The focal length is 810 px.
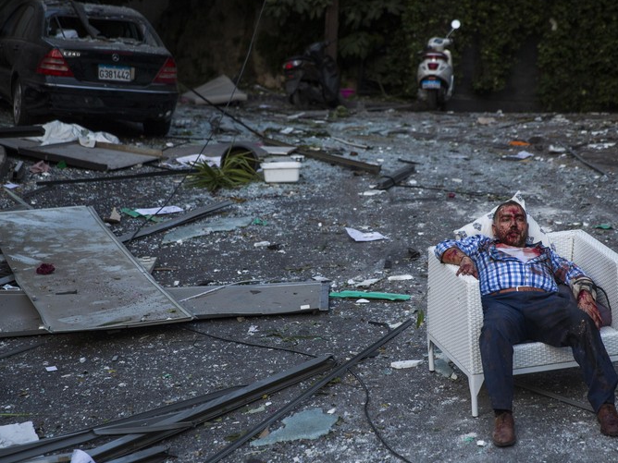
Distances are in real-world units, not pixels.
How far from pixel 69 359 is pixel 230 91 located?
40.3 ft

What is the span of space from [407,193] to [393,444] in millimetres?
5273

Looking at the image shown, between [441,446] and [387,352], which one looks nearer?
[441,446]

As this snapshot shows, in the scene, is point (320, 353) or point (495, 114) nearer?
point (320, 353)

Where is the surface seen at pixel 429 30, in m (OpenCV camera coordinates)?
(2.37, -3.95, 15.94)

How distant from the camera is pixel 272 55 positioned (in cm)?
1898

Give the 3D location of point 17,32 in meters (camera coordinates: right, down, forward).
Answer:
(-3.98, -2.71, 11.24)

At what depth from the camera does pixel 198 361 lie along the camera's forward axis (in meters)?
4.65

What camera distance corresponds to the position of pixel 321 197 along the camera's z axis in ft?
28.3

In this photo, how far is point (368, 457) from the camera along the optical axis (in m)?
3.56

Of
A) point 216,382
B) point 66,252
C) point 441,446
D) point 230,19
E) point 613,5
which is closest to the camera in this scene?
point 441,446

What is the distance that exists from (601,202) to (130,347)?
205 inches

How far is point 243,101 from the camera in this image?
54.1 ft

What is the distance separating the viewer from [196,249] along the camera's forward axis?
22.5 ft

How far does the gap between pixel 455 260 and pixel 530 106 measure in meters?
12.2

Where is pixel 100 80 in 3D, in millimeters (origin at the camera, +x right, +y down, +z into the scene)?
(-2631, -1902, 10359)

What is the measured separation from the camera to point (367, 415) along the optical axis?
12.9 ft

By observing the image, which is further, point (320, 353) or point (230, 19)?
point (230, 19)

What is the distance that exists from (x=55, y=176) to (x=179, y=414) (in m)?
6.00

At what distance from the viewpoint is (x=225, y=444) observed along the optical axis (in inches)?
146

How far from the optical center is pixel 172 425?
3.76 m

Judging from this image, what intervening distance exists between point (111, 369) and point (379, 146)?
298 inches

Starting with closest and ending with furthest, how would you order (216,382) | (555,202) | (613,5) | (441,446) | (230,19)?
(441,446), (216,382), (555,202), (613,5), (230,19)
